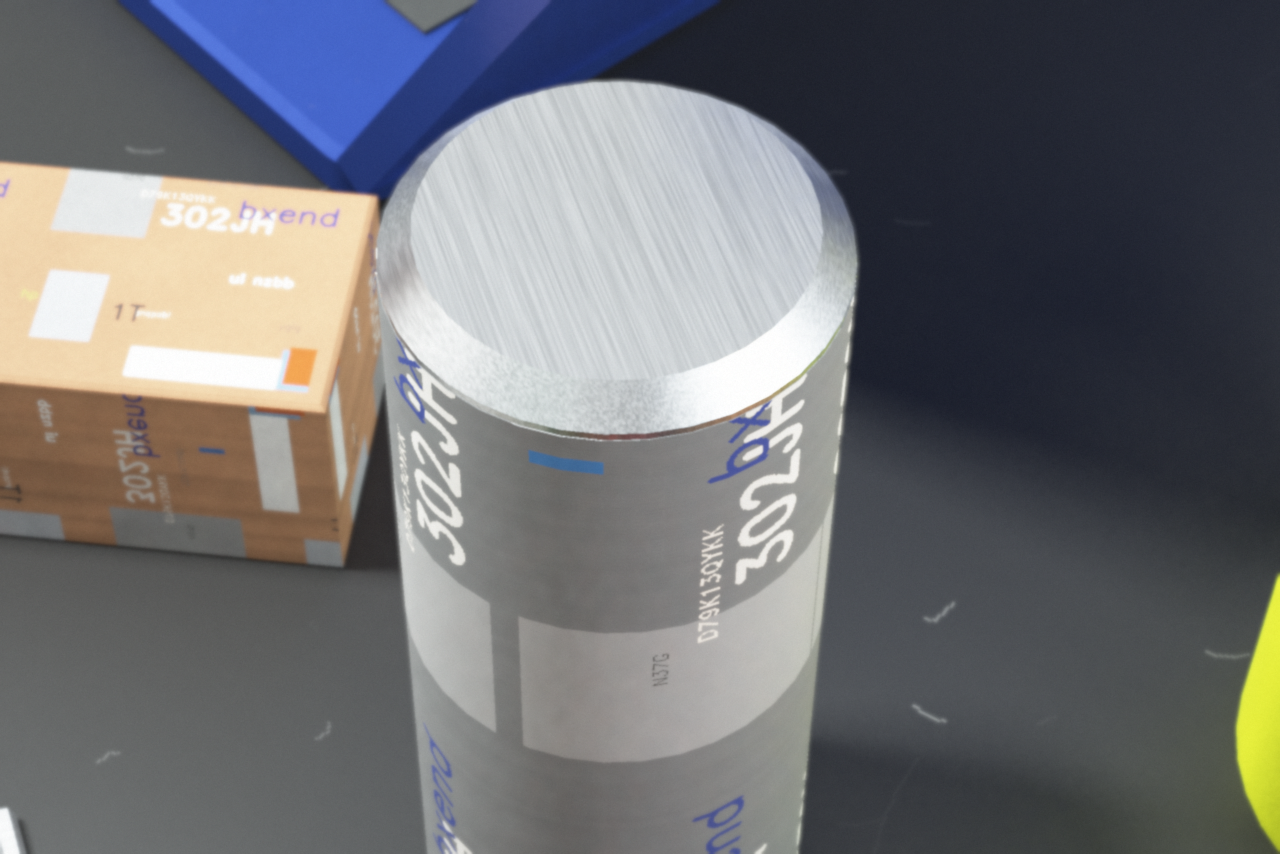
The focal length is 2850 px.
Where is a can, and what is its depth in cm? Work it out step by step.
Pixel: (614, 468)
Edges: (393, 467), (836, 467)
Size in pixels = 836 - 393 = 443 px
Physical size ≈ 5.1 cm
Depth = focal length × physical size / size in pixels = 2850 × 5.1 / 443 = 32.8 cm
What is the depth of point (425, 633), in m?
0.35
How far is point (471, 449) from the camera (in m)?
0.31
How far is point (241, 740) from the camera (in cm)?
42.7
